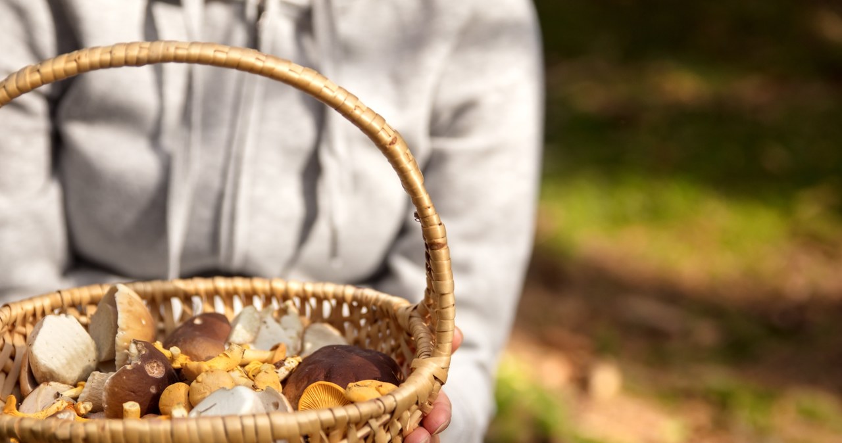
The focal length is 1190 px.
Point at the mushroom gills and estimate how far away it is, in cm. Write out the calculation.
Position in the image: (322, 397)
Endpoints: (298, 400), (345, 394)
Span in the image = √((345 - 298)² + (400 - 394)²) = 47 px
True span ≈ 3.6 cm
Depth = focal length × true span / span in the image = 1190 × 3.6 / 47 = 91.1 cm
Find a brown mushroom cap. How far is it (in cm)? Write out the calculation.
Position in the image: (341, 369)
Endpoints: (287, 379), (394, 361)
Span in the image = √((394 - 287)² + (379 - 361)²) = 109 px
True span ≈ 8.7 cm
Depth = focal length × true span / span in the image = 1190 × 8.7 / 109 = 95.0 cm
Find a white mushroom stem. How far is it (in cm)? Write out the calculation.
Position in the image: (60, 350)
Endpoints: (38, 322), (85, 379)
Span in the image = √((85 - 38)² + (379 - 322)²) = 74 px
True span ≈ 6.1 cm
Depth = focal length × true span / span in the image = 1190 × 6.1 / 74 = 98.1 cm
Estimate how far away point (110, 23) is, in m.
1.177
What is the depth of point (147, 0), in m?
1.206
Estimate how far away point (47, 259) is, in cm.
123.0
